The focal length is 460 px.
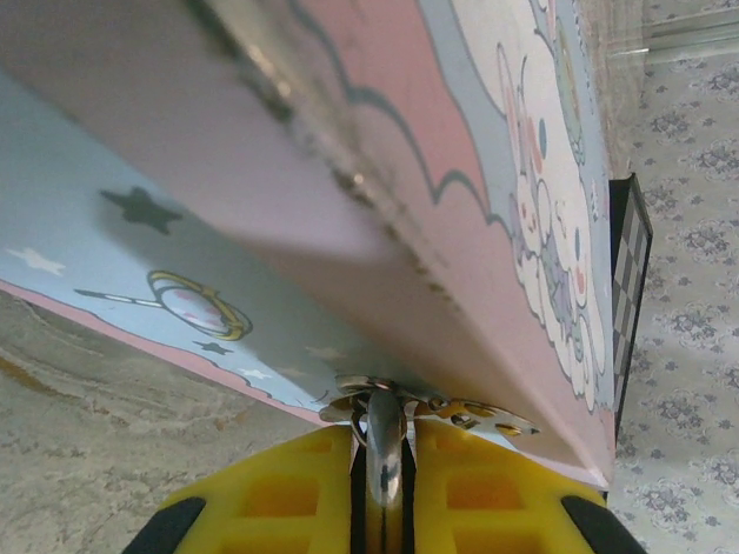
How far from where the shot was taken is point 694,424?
1.882 ft

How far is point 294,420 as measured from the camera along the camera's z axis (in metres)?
0.169

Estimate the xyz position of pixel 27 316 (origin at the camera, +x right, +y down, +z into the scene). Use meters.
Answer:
(-0.074, 0.009, 0.099)

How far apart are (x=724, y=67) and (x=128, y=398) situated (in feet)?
2.751

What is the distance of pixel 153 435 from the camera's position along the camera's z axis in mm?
126

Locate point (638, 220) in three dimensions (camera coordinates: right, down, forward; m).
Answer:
(0.272, -0.057, 0.462)

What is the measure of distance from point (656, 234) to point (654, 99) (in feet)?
0.708

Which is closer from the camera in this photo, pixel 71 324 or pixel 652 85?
pixel 71 324

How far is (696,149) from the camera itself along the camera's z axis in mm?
644

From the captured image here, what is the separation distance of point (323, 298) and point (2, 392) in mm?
85

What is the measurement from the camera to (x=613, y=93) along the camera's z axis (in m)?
0.495

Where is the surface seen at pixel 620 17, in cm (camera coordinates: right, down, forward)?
(26.4, -27.4, 47.7)

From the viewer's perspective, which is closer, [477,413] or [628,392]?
[477,413]

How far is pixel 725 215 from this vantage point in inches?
23.88

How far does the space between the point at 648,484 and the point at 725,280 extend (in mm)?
282

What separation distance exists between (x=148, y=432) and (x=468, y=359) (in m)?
0.100

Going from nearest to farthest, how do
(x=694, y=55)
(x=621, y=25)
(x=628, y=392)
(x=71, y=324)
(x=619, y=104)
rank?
(x=71, y=324), (x=621, y=25), (x=619, y=104), (x=628, y=392), (x=694, y=55)

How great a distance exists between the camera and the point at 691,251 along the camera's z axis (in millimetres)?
619

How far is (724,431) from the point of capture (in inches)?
21.92

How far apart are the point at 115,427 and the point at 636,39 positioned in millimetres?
665

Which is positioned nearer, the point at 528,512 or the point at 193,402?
the point at 528,512

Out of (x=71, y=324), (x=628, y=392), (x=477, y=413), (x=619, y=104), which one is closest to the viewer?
(x=477, y=413)

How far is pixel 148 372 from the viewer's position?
12.3cm
